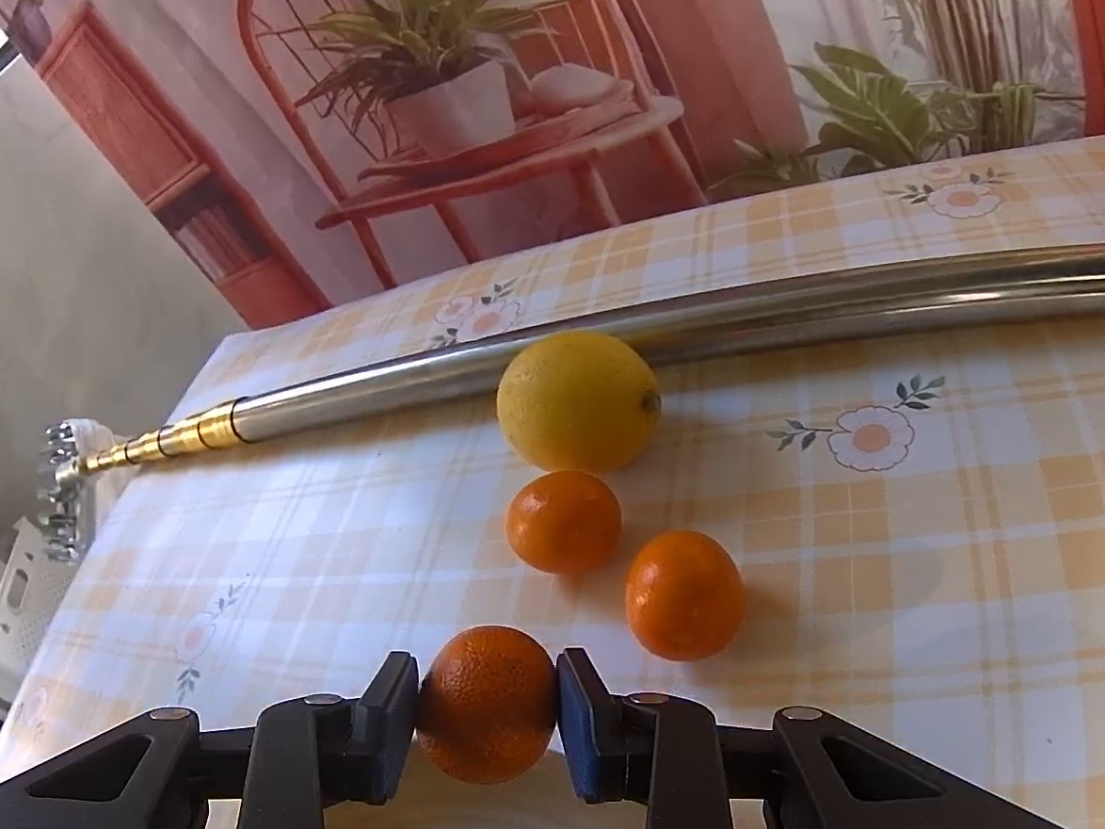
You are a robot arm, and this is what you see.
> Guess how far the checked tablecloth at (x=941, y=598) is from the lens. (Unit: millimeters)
173 mm
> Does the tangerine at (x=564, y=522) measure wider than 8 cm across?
no
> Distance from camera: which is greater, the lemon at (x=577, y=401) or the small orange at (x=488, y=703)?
the lemon
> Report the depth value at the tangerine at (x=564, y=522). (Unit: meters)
0.230 m
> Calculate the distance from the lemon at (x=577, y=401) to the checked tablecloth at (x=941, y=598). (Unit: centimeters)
13.6 cm
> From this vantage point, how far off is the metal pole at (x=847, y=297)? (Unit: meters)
0.230 m
